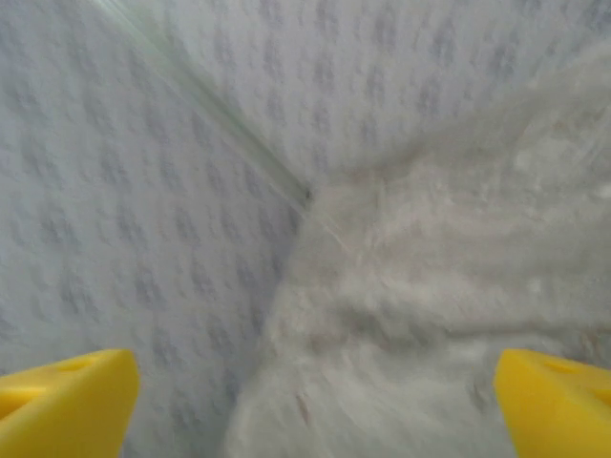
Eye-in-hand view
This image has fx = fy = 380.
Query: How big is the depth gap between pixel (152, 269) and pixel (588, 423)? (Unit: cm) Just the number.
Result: 46
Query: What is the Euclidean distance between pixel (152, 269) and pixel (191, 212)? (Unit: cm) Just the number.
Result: 12
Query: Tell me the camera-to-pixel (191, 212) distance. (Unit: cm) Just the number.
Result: 60
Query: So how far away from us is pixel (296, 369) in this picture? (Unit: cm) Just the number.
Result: 46
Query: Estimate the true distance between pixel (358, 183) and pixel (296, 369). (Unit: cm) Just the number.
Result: 34
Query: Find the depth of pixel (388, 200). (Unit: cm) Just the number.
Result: 56
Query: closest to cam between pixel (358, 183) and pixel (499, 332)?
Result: pixel (499, 332)
